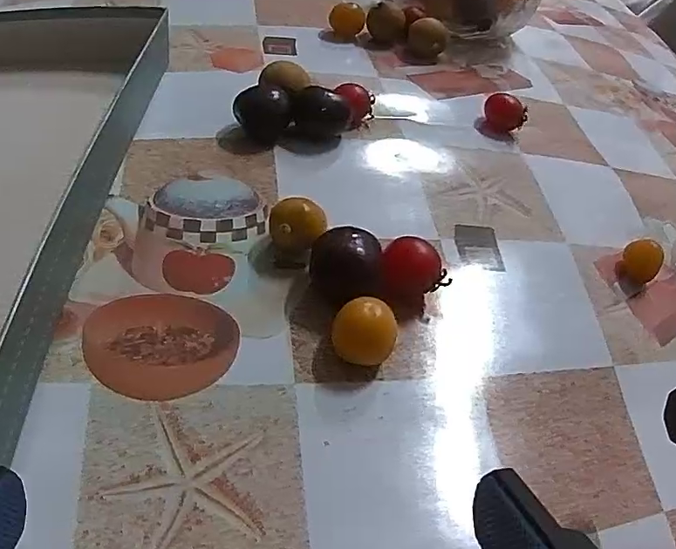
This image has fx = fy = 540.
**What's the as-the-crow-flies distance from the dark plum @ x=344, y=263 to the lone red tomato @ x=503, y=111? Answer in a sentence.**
Measured in 3D, the distance from the dark plum @ x=344, y=263 to the lone red tomato @ x=503, y=111 is 0.156 m.

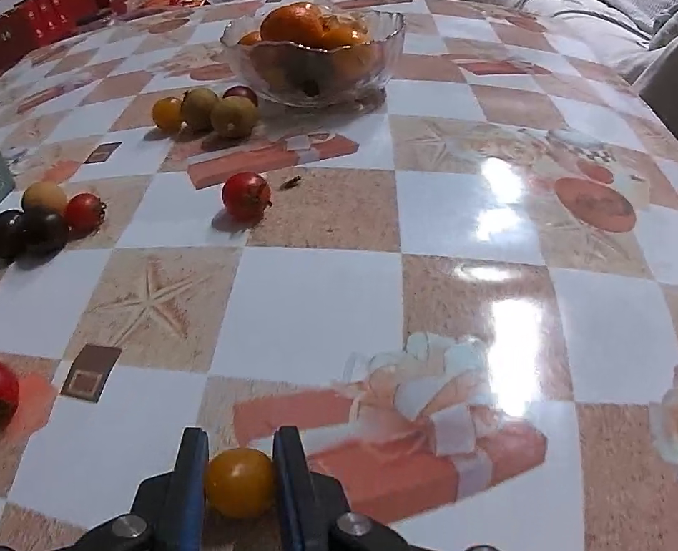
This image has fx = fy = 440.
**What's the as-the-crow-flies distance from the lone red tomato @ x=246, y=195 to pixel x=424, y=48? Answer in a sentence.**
Measured in 3D, the distance from the lone red tomato @ x=246, y=195 to pixel x=424, y=48 is 0.271 m.

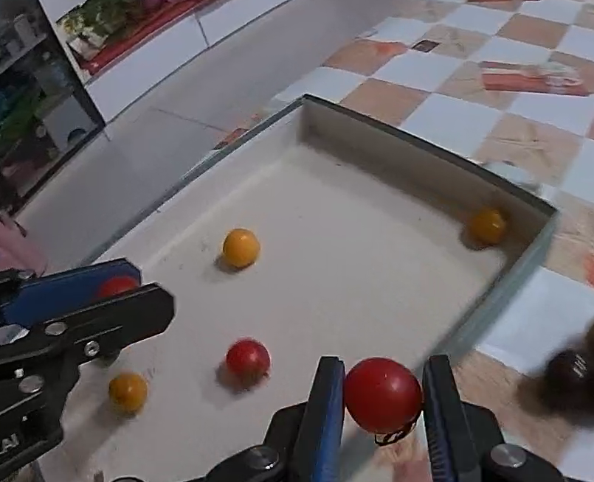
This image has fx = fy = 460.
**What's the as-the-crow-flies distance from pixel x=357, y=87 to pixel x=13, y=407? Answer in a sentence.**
Measured in 3D, the distance from pixel x=357, y=87 to pixel x=13, y=407 is 0.367 m.

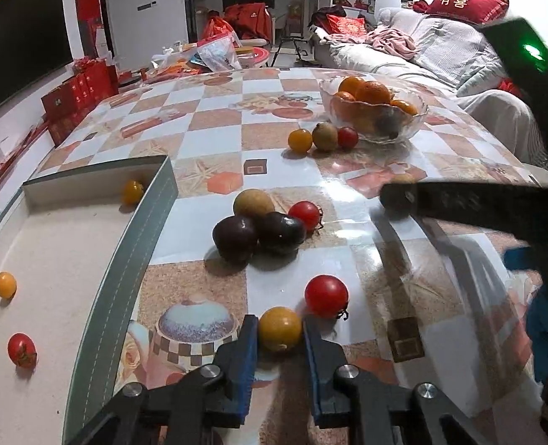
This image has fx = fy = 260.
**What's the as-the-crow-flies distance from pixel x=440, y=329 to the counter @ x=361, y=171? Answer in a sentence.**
Measured in 3D, the distance from pixel x=440, y=329 to the counter @ x=361, y=171 is 0.150 m.

